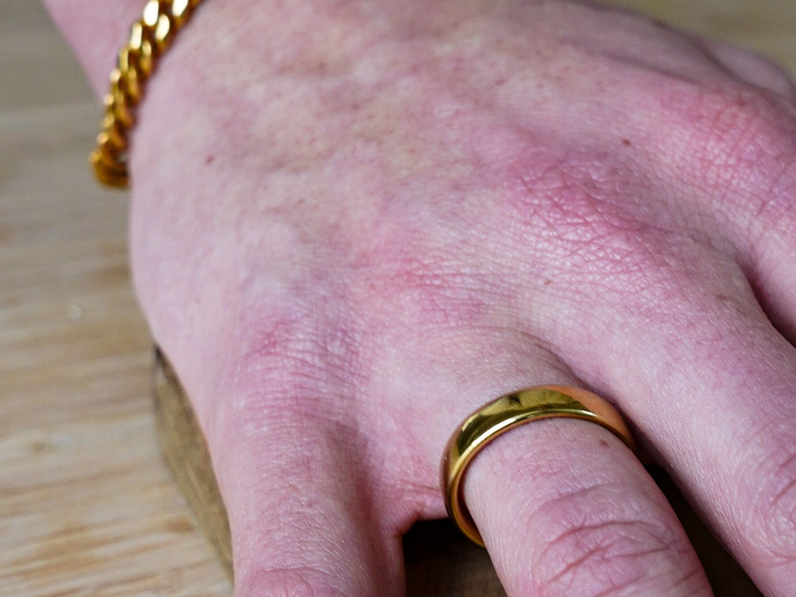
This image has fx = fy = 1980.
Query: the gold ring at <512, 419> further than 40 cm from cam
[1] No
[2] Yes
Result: [1] No
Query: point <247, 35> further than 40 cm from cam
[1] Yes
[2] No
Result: [2] No
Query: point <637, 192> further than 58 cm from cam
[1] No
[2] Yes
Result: [1] No
